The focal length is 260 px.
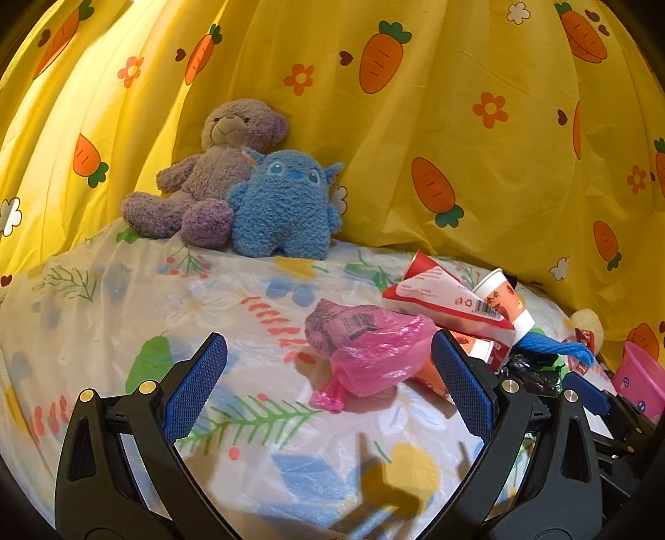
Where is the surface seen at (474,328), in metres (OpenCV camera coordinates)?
(0.142, 0.062, 0.213)

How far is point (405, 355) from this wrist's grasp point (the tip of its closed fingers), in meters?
0.07

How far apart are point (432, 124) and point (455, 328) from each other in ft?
1.35

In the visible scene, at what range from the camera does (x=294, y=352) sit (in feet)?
0.78

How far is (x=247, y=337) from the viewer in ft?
0.79

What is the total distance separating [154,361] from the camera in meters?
0.17

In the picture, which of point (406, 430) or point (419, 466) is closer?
point (419, 466)

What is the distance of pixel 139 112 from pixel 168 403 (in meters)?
0.62

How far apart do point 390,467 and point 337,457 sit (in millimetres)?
42

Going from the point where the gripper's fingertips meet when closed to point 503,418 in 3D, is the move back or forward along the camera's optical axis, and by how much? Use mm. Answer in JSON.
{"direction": "back", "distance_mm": 81}

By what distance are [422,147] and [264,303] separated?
1.371 feet

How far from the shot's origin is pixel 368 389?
6.65 inches

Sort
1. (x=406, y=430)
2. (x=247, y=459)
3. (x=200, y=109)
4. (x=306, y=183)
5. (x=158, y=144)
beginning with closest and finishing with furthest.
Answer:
(x=247, y=459), (x=406, y=430), (x=306, y=183), (x=158, y=144), (x=200, y=109)

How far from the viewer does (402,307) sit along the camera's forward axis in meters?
0.27

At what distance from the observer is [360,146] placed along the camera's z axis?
422mm

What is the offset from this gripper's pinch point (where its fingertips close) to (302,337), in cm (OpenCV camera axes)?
(-2.8, 4.3, 13.0)

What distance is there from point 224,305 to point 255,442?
0.565 feet

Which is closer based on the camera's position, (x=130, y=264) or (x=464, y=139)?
(x=130, y=264)

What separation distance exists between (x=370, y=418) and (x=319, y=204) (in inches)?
13.19

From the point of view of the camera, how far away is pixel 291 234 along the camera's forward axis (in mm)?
406

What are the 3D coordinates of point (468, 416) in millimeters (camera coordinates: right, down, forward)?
(49, 54, 68)

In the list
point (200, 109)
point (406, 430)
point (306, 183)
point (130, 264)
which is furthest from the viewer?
point (200, 109)

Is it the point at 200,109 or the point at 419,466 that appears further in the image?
the point at 200,109

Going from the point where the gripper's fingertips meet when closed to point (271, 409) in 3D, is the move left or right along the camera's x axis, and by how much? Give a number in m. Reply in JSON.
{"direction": "left", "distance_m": 0.045}

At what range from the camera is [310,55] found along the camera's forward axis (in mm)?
433

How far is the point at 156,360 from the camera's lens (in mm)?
170

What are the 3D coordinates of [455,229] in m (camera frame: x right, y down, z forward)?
(0.277, -0.078, 0.504)
